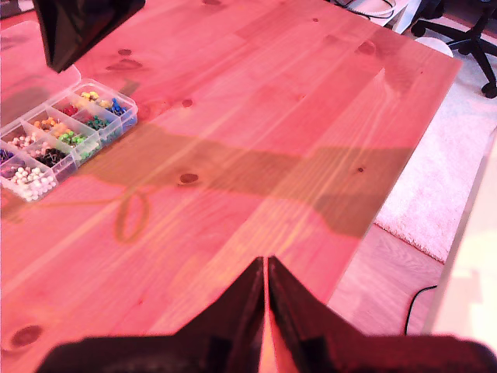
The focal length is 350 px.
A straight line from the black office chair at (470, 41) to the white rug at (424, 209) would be 1235 millimetres long.
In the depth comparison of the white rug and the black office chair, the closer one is the white rug.
